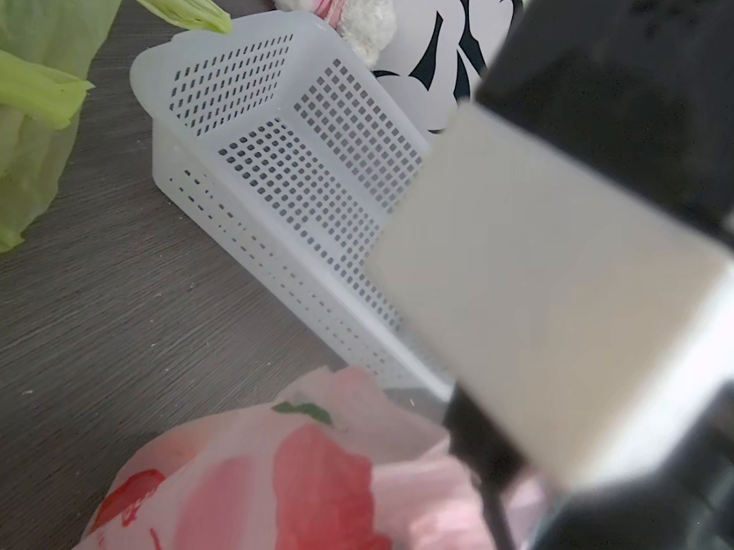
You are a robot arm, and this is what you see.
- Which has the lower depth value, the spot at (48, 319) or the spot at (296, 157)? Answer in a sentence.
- Checking the spot at (48, 319) against the spot at (296, 157), the one with less depth is the spot at (48, 319).
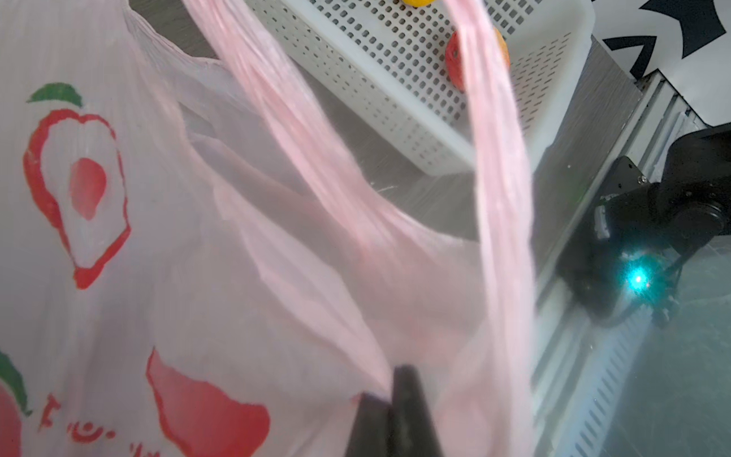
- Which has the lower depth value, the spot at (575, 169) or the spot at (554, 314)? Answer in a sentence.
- Checking the spot at (575, 169) against the spot at (554, 314), the one with less depth is the spot at (554, 314).
